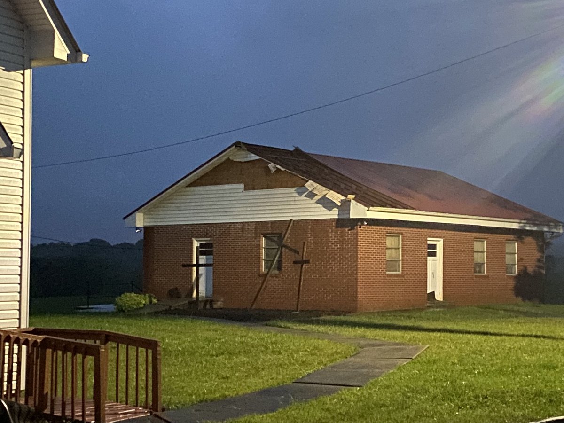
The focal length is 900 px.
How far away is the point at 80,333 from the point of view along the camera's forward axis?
11.2 m

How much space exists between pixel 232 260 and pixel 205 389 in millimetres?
17701

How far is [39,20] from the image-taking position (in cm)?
1207

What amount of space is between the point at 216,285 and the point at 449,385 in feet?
63.1

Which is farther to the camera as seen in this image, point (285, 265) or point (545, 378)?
point (285, 265)

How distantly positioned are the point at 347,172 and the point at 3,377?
70.2 feet

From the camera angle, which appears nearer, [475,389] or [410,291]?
[475,389]

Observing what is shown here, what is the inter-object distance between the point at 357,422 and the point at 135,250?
221 ft

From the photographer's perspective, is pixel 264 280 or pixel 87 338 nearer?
pixel 87 338

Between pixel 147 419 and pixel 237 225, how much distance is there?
20.5 meters

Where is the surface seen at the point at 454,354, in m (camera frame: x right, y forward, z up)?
(2.88, 14.98, -2.38)

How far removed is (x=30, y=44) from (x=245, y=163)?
1769cm

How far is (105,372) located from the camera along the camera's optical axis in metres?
9.29

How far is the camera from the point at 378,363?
14375 millimetres

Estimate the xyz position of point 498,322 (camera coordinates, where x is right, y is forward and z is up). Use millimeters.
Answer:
(5493, 22766, -2803)

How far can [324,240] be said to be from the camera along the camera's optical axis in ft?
91.0

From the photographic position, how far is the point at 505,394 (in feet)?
36.7

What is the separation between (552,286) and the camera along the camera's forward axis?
146 feet

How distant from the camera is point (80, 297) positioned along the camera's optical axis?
45.5 metres

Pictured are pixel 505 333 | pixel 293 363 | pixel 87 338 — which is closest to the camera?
pixel 87 338

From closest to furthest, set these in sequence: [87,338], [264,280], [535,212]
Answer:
[87,338]
[264,280]
[535,212]

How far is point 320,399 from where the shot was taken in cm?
1130

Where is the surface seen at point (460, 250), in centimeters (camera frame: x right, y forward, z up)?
(619, 3111, -134)
